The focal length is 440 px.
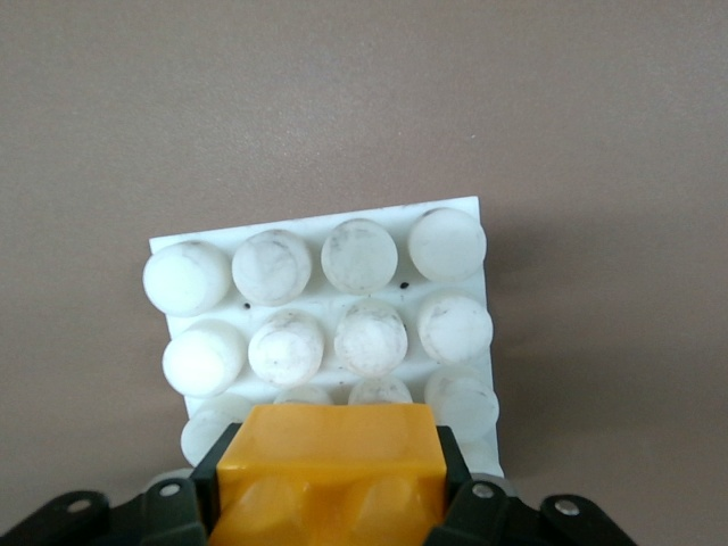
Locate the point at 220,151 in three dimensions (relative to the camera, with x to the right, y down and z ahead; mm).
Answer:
(-56, -48, 168)

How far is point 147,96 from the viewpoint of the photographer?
0.163m

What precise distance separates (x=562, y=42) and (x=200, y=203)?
15.0 centimetres

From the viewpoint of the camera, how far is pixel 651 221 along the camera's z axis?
17.7cm

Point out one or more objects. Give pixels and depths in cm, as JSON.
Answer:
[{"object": "yellow block", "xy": [331, 471], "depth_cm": 11.5}]

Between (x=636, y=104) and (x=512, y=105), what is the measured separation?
48 millimetres

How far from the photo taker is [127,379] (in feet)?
0.605

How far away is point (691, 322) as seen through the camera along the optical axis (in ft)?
0.606

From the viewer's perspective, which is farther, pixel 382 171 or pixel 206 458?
pixel 382 171

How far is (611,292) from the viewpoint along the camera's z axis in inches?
7.16

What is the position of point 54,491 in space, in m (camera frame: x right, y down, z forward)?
(-0.138, 0.094, 0.193)

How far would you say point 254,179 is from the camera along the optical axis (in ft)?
0.559

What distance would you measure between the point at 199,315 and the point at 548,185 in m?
0.147

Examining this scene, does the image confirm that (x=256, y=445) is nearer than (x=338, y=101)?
Yes

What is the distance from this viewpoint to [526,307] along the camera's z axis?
0.182m

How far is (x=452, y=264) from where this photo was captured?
0.156 metres

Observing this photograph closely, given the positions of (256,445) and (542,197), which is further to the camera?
(542,197)

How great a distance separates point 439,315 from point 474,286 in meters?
0.023
